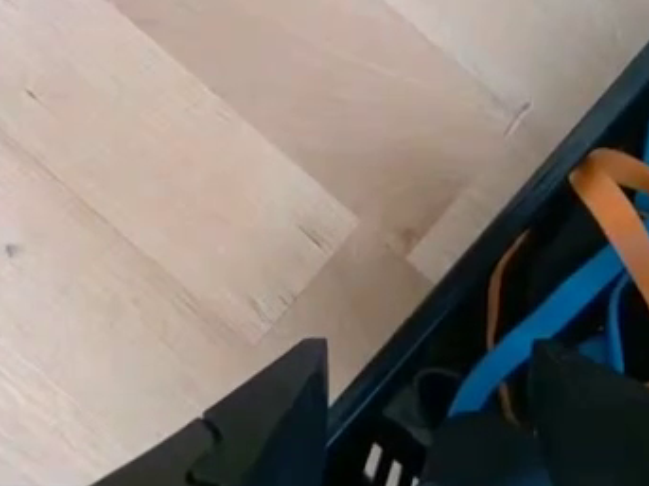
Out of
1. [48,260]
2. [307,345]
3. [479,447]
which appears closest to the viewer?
[307,345]

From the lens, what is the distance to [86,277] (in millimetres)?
179

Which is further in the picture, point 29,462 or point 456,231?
point 29,462

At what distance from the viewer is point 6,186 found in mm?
180

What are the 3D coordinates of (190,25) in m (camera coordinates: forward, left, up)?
(0.167, 0.035, 0.057)

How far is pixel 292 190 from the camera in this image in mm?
166

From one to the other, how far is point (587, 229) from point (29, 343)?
156mm

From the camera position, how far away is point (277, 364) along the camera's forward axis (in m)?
0.091

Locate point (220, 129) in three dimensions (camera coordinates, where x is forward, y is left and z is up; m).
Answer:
(0.168, 0.027, 0.030)

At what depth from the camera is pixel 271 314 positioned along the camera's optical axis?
170 mm

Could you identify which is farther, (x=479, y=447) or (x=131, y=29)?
(x=131, y=29)

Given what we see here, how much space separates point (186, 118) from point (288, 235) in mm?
42

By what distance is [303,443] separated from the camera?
0.079m

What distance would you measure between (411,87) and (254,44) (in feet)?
0.141

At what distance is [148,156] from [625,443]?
0.460 ft

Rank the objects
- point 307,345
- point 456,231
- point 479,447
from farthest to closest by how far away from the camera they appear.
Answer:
1. point 456,231
2. point 479,447
3. point 307,345

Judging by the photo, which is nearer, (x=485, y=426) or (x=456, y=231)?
(x=485, y=426)

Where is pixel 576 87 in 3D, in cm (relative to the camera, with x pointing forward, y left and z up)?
(15.1, -6.4, 3.9)

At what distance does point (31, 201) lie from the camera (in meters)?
0.179

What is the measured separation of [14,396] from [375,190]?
0.122m

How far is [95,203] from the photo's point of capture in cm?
17.6

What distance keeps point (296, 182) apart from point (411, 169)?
0.031 metres

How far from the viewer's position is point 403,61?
158mm
